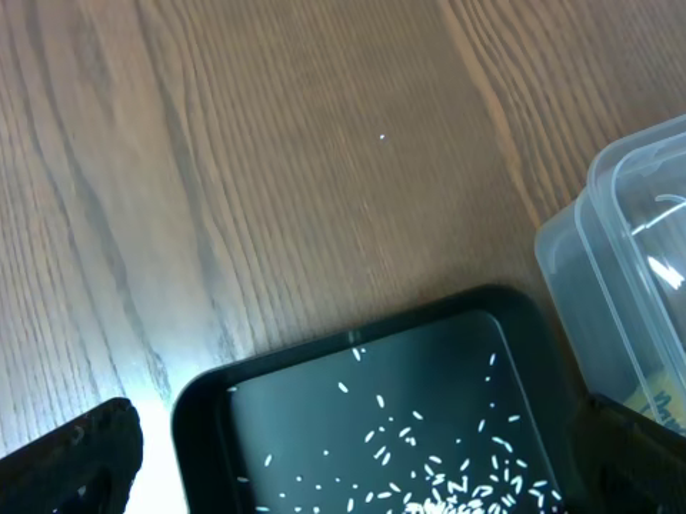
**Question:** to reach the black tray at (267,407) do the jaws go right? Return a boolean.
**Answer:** False

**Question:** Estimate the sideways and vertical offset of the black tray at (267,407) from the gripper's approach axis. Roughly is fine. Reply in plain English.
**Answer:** It's 2 inches left and 5 inches down.

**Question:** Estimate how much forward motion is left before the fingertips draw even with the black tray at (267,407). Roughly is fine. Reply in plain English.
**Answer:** 5 inches in the pointing direction.

